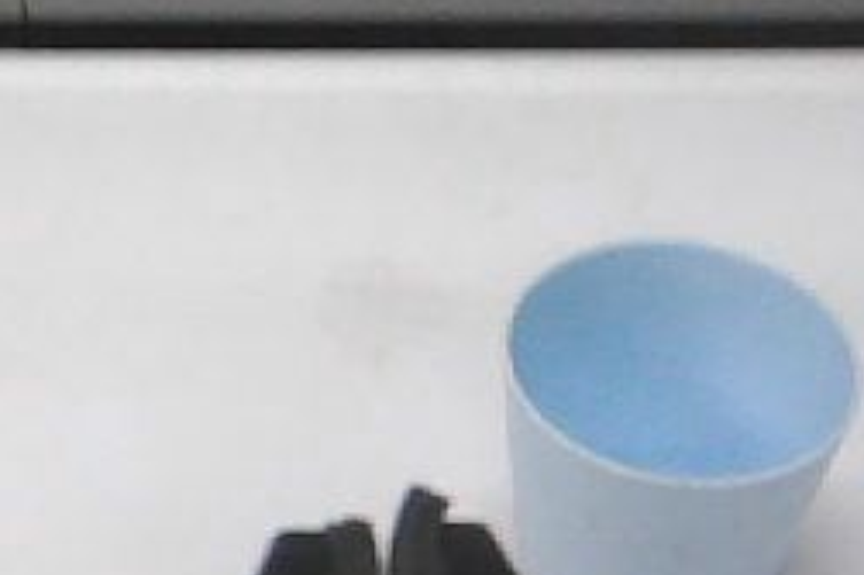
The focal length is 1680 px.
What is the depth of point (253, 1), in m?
0.580
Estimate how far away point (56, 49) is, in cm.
59.3
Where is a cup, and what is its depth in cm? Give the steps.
Position in the image: (676, 377)
Opposite edges: (510, 385), (801, 520)
Size in pixels = sqrt((801 - 510)^2 + (520 - 385)^2) = 321 px
Physical size ≈ 7.3 cm
Distance = focal length * physical size / size in pixels = 1680 * 7.3 / 321 = 38.2 cm
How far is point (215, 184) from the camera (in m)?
0.534
